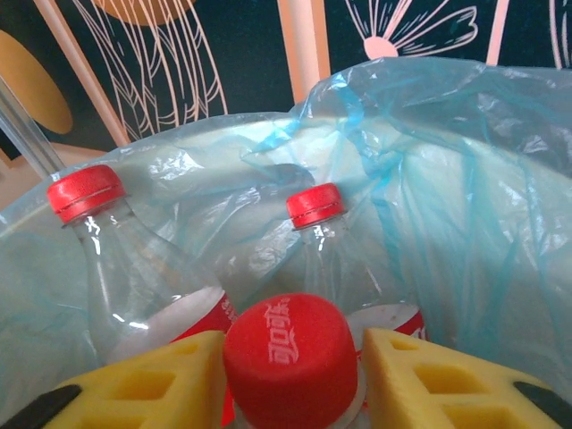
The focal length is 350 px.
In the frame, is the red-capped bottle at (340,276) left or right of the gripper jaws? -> right
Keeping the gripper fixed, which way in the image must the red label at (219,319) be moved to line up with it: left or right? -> right
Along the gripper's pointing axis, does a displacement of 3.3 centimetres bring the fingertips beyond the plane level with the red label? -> no
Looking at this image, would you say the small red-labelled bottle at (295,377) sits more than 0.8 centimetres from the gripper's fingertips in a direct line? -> yes
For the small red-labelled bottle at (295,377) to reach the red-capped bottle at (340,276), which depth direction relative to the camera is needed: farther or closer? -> farther
